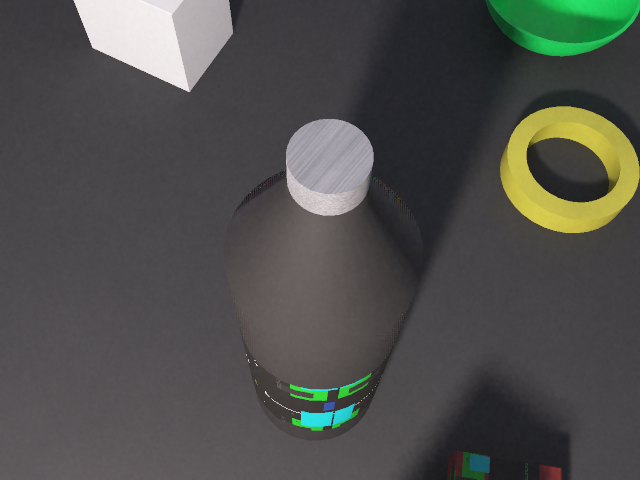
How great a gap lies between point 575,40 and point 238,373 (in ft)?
1.402

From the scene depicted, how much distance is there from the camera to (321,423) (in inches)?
17.76

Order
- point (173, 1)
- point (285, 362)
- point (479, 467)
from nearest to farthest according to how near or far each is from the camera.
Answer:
point (285, 362) → point (479, 467) → point (173, 1)

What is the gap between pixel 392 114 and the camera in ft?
2.059

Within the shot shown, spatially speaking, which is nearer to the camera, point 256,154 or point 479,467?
point 479,467

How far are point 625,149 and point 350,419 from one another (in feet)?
1.055

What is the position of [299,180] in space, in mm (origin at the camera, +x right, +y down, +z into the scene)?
(-7, -20, 241)

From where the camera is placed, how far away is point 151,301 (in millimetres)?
550

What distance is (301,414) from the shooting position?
43.1 centimetres

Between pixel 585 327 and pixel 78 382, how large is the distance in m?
0.381

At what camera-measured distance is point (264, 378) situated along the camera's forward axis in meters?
0.395

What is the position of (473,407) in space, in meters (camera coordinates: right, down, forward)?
(0.111, 0.121, 0.522)

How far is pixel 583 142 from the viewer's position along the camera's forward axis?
0.617 metres

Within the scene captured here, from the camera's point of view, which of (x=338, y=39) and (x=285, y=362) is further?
(x=338, y=39)

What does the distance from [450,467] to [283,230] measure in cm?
29.2

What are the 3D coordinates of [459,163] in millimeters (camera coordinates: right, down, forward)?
(118, -65, 608)

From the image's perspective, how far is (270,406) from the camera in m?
0.459

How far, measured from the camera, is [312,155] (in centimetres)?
24.6

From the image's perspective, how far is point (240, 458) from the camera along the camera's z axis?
0.503 m

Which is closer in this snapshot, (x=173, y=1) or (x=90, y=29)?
(x=173, y=1)

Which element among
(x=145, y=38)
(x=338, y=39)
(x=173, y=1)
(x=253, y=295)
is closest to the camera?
(x=253, y=295)

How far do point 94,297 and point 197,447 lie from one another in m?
0.141

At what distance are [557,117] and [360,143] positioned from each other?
40.4cm
